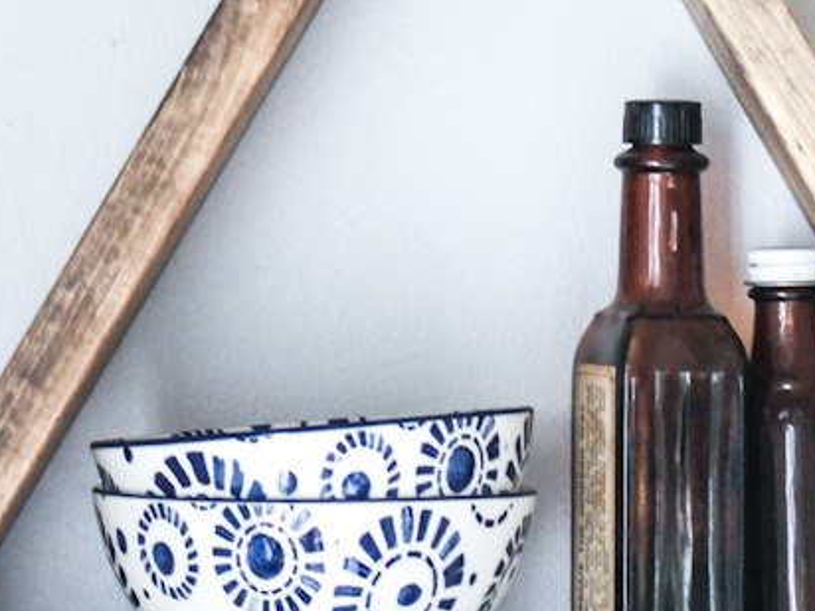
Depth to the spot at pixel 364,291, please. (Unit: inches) 43.8 inches
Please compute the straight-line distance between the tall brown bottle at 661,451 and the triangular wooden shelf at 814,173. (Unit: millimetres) 87 millimetres
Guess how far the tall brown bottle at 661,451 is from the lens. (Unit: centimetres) 103.8 centimetres
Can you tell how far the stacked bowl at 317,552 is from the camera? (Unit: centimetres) 100.4 centimetres
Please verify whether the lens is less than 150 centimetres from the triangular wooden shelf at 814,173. yep
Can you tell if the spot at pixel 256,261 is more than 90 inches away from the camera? nope
